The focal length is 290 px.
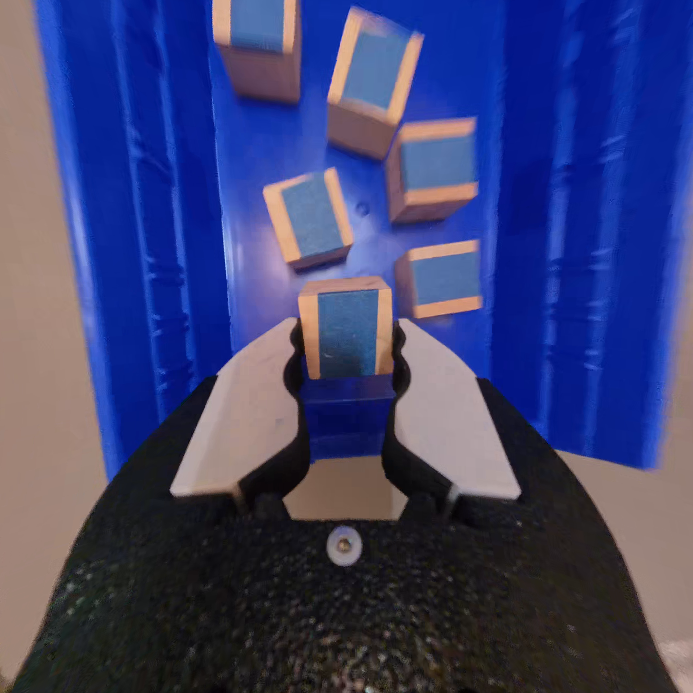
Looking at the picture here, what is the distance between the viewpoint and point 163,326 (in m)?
0.127

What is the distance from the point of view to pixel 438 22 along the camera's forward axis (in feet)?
0.594

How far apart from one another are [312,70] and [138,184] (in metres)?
0.140

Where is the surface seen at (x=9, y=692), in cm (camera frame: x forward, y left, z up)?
(3.9, 4.5, -4.7)

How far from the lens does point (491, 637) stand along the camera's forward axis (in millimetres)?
40

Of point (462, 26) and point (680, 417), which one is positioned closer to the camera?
point (462, 26)

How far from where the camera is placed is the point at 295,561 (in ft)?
0.155

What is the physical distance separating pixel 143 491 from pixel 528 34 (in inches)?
10.83

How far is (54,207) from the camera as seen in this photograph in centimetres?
18.1

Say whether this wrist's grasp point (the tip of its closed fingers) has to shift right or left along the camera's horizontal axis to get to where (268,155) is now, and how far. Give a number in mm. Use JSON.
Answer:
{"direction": "left", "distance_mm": 49}

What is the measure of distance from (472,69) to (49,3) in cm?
21.1

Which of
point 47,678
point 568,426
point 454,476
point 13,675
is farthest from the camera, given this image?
point 13,675

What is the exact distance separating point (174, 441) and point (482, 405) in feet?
0.265

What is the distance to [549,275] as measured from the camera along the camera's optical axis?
0.522 ft

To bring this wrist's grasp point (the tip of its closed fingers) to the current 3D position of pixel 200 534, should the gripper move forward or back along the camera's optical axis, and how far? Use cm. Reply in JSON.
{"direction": "back", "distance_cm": 9.0}

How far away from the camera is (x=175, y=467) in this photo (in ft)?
0.213

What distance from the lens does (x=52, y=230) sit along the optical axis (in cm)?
18.3

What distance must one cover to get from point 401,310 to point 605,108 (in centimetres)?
13.0

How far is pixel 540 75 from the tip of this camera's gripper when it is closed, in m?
0.174

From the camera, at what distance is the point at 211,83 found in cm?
17.6

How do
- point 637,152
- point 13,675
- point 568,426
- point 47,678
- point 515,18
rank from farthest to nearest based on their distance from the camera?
point 13,675 > point 515,18 > point 568,426 > point 637,152 > point 47,678

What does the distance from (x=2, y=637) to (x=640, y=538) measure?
504 mm

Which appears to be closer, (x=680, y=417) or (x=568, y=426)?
(x=568, y=426)

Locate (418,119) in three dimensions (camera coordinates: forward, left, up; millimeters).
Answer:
(188, -47, 147)

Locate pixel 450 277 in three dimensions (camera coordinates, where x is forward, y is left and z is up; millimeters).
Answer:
(165, -59, 39)

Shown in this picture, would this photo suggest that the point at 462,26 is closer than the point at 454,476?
No

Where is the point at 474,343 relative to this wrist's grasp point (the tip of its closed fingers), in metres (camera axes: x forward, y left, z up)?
(0.069, -0.094, -0.009)
